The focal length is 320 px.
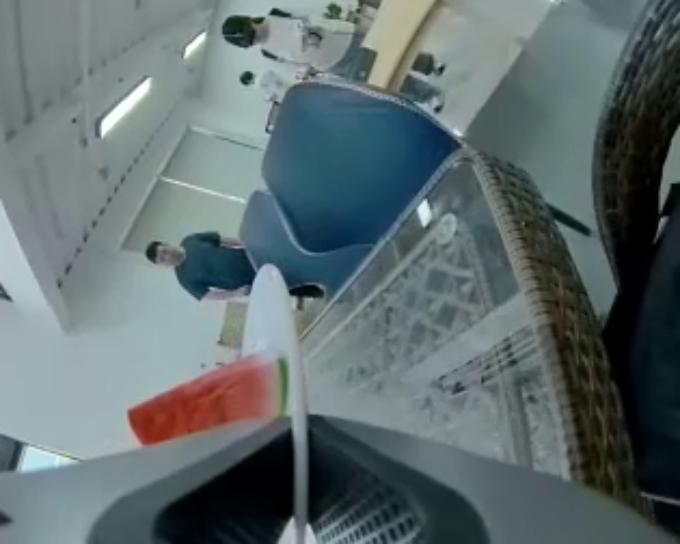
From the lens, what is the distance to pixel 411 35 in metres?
1.017

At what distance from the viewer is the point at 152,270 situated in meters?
3.688

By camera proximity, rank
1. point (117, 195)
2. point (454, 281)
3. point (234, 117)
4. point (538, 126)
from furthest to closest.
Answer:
point (234, 117), point (117, 195), point (538, 126), point (454, 281)

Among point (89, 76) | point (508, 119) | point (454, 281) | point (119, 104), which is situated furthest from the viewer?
point (119, 104)

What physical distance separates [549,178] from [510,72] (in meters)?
0.554

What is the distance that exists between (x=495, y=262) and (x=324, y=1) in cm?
602.6

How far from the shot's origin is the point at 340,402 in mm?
470

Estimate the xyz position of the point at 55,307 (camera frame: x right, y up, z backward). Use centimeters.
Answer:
(-275.1, -36.7, -247.5)

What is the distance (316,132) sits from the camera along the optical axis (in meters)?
0.651

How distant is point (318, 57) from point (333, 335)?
1854 mm

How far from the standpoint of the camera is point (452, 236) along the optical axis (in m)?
0.311

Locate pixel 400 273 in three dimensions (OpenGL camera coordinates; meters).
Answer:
(0.074, -0.001, -0.397)

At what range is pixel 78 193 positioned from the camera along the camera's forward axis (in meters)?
2.832

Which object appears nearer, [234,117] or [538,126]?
[538,126]

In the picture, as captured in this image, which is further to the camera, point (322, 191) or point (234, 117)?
point (234, 117)

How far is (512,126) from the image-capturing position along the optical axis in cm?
107.7

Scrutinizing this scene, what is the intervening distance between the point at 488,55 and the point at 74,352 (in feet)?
14.588

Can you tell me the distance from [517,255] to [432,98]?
7.675 feet

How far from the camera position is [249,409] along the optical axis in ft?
0.403

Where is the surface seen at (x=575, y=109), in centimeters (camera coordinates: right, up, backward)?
(73.8, 49.4, -83.8)

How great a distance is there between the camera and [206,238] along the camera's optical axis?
8.947ft

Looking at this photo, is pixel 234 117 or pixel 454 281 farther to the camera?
pixel 234 117

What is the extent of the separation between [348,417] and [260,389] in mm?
347
